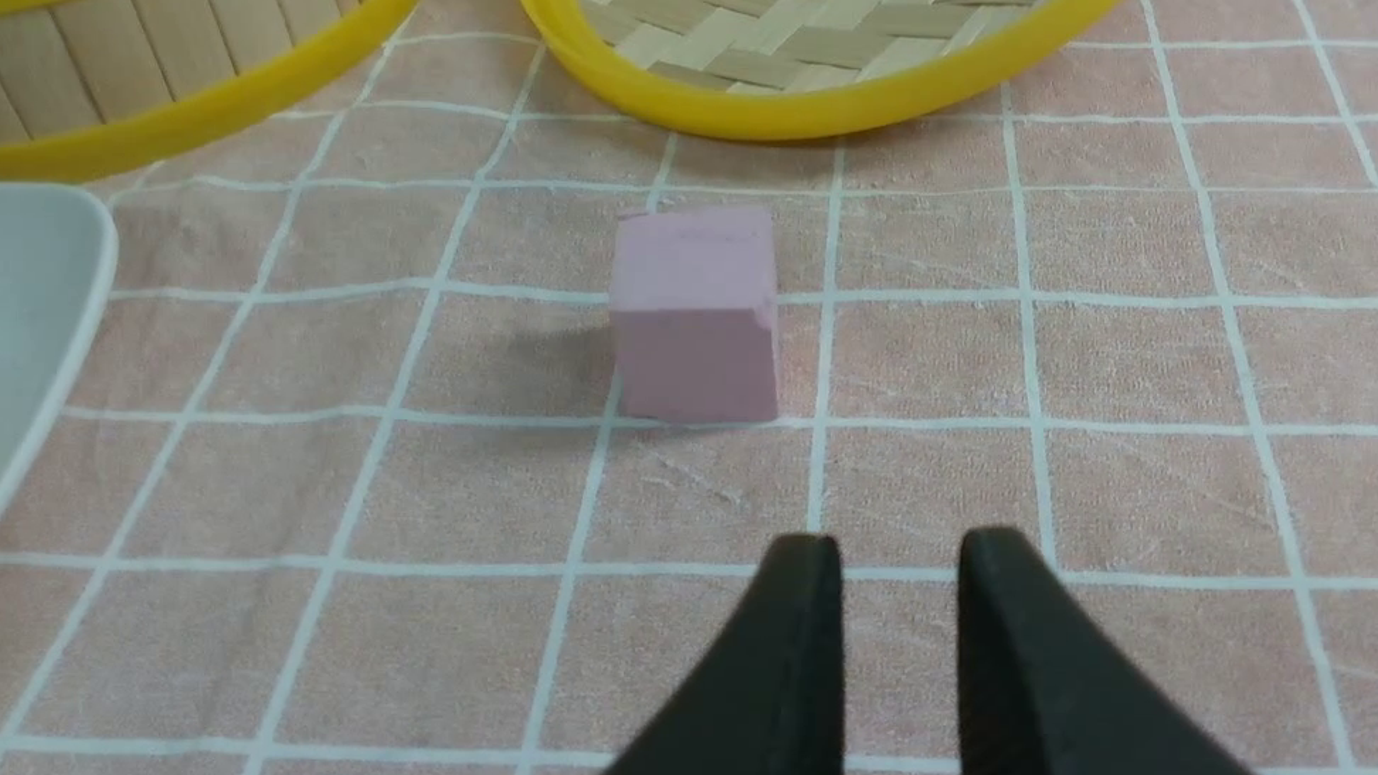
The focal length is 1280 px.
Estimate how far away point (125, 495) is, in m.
0.28
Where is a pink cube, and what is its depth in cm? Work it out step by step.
Location: (696, 313)
Opposite edges: (693, 211), (693, 424)
Span in the image = 424 − 211 = 213 px
Physical span ≈ 4.9 cm
Distance from the camera = focal length × physical span / span in the image = 1280 × 4.9 / 213 = 29.4 cm
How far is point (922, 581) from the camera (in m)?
0.26
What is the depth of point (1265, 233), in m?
0.34
